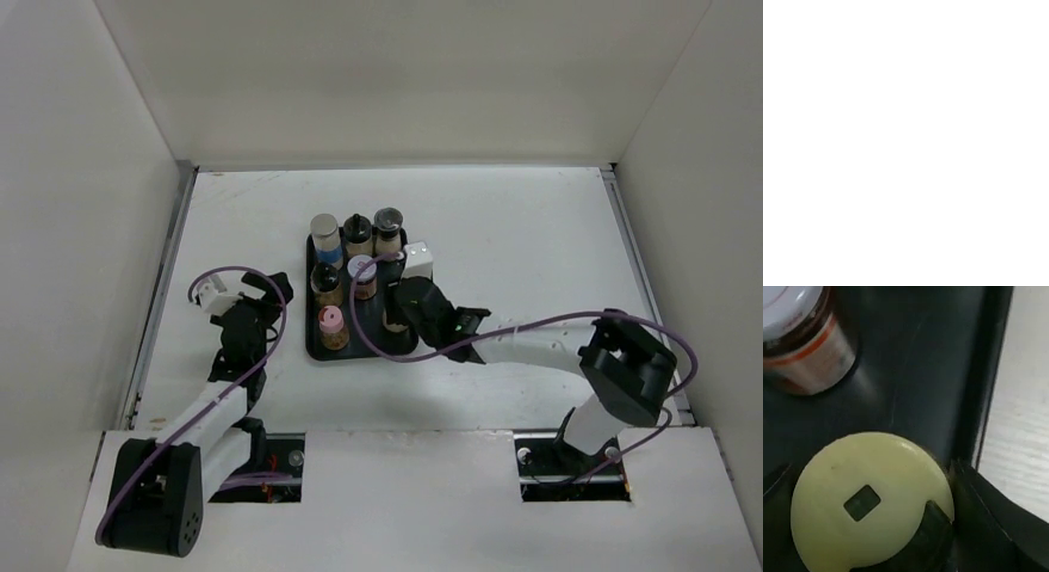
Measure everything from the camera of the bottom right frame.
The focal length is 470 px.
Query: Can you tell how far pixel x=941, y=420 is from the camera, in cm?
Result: 26.5cm
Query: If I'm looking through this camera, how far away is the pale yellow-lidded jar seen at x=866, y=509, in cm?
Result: 12.8cm
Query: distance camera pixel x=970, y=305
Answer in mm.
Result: 277mm
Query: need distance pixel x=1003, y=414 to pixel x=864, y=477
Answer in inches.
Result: 5.9in
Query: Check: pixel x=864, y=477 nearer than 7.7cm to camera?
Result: No
